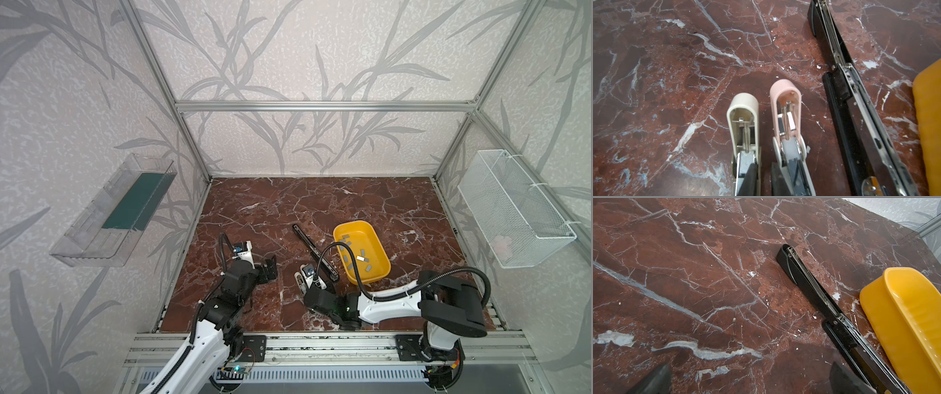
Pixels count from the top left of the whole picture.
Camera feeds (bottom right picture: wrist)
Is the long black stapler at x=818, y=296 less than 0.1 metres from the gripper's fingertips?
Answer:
Nope
